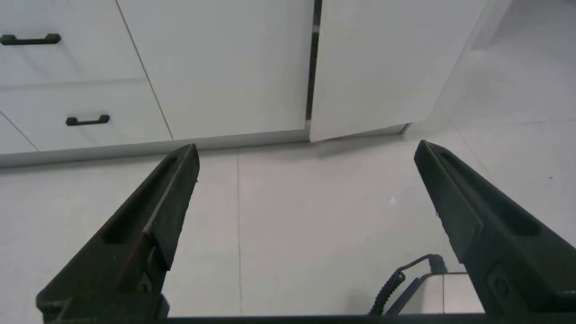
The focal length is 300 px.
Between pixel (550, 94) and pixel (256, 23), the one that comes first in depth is pixel (256, 23).
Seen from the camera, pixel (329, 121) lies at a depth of 88 cm.
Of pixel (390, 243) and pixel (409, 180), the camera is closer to pixel (390, 243).
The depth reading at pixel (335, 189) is 89 cm.
